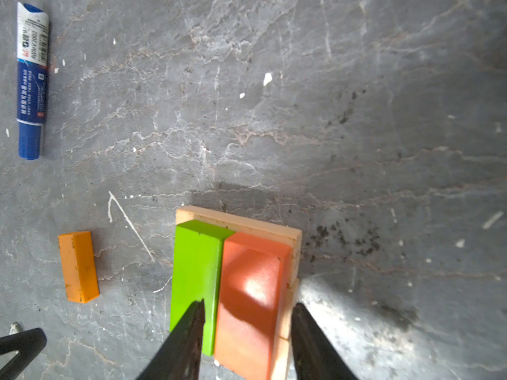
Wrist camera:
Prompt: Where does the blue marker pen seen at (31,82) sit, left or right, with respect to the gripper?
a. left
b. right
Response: a

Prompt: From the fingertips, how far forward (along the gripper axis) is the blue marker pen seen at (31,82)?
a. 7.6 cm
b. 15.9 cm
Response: b

